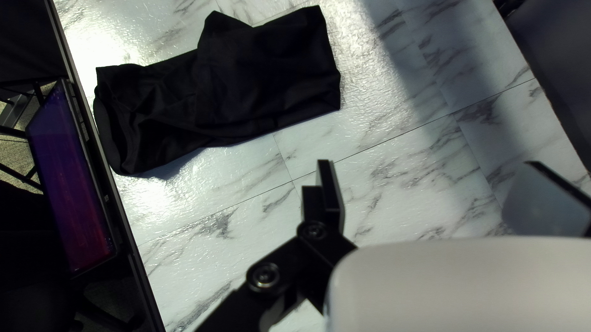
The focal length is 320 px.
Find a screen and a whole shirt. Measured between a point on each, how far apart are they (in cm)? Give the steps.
Screen: pixel (71, 184), depth ≈ 61.7 cm
Whole shirt: pixel (265, 80), depth ≈ 56.1 cm
Offset in the image plane ≈ 41.6 cm
Depth offset = 61.7 − 56.1 = 5.6 cm
Straight-line distance = √(offset in the image plane² + depth offset²) = √(41.6² + 5.6²) = 42.0 cm
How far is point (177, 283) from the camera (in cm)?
57.4
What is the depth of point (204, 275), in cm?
57.2
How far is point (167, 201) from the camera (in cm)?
59.2
